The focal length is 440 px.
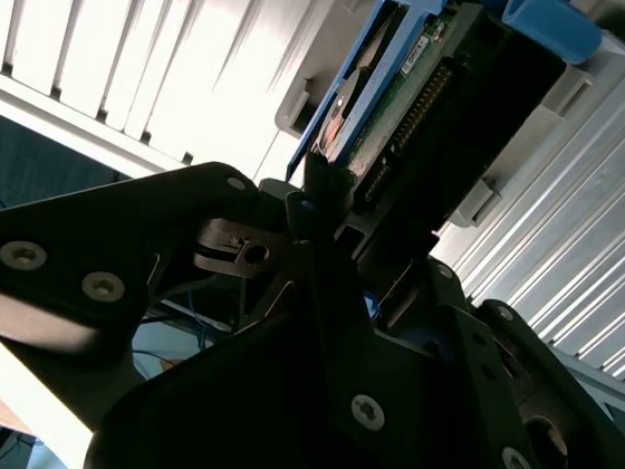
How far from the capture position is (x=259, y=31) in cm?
34.1

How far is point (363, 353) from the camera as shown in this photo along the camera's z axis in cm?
7.9

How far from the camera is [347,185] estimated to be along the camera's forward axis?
5.34 inches

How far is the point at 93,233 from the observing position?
0.267 feet

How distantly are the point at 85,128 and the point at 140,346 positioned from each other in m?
1.197

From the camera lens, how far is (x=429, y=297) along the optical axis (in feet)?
0.374

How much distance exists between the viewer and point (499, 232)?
0.422m

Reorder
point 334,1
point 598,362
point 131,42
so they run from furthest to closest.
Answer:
point 598,362
point 131,42
point 334,1

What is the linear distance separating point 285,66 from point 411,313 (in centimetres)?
28.6

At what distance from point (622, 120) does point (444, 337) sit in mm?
373

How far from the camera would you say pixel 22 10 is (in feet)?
1.112

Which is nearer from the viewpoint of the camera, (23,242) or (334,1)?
(23,242)

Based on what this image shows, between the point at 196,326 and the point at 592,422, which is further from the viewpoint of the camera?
the point at 196,326

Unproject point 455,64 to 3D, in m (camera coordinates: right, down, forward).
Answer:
(0.034, -0.041, 0.104)

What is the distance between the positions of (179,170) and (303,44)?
0.890 ft

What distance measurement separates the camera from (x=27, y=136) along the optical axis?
1226 mm

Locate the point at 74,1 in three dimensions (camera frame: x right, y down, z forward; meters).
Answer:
(-0.181, -0.177, 0.335)

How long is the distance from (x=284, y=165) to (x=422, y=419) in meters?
0.337

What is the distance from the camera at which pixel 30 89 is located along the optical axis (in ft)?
1.209

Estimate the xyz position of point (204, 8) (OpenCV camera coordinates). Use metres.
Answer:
(-0.082, -0.172, 0.334)

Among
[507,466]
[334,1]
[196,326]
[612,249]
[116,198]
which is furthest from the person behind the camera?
[196,326]

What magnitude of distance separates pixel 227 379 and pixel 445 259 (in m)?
0.397

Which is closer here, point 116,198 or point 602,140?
point 116,198
